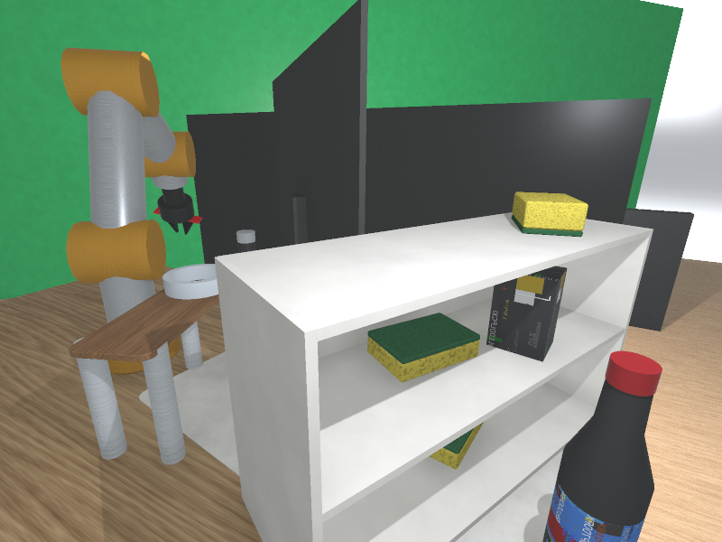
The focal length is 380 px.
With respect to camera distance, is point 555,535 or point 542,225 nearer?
point 555,535

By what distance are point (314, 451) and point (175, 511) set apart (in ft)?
0.938

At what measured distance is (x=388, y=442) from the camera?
0.307m

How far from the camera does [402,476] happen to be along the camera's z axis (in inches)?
17.21

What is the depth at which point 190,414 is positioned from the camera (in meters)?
0.545

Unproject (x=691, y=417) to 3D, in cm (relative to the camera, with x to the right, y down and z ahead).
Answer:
(141.9, 62.9, 161.3)

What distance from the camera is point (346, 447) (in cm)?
30.1

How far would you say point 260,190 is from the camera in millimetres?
1246

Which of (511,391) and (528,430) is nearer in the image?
(511,391)

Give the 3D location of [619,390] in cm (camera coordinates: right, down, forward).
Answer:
(17.8, 8.3, 26.0)

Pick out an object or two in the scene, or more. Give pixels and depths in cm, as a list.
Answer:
- monitor (324, 134): 55.7 cm
- box (526, 313): 42.1 cm
- bottle (608, 461): 26.7 cm
- sponge (549, 214): 42.3 cm

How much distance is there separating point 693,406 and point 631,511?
196.9 centimetres

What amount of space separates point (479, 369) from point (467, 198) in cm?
62.7

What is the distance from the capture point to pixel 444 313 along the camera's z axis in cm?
54.1

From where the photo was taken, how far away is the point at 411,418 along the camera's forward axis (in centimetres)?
33.4

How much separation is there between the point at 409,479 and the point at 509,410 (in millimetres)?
201

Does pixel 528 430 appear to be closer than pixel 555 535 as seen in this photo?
No

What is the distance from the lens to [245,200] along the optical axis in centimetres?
128.7
